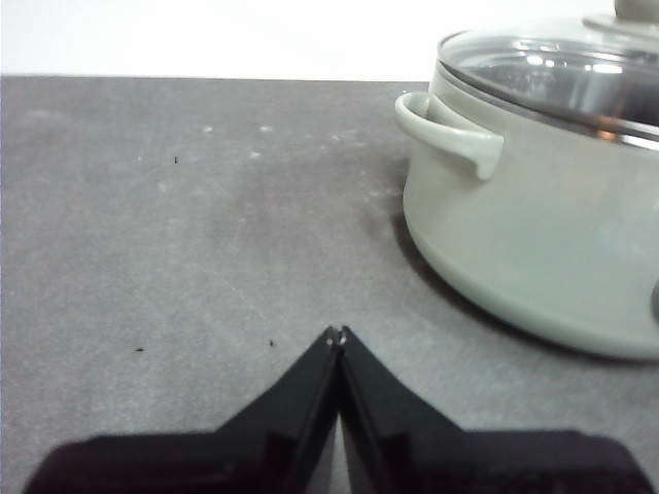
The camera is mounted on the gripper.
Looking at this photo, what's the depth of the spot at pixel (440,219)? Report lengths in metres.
The spot at pixel (440,219) sits 0.292 m from the camera.
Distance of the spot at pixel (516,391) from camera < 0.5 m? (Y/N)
Y
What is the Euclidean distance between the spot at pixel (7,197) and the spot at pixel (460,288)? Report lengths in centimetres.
Straight-line distance, the spot at pixel (7,197) to the spot at pixel (460,288): 36.9 cm.
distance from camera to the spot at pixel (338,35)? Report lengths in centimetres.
Measured from the camera, the spot at pixel (338,35) is 72.3 cm away.
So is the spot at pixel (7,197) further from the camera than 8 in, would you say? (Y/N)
Y
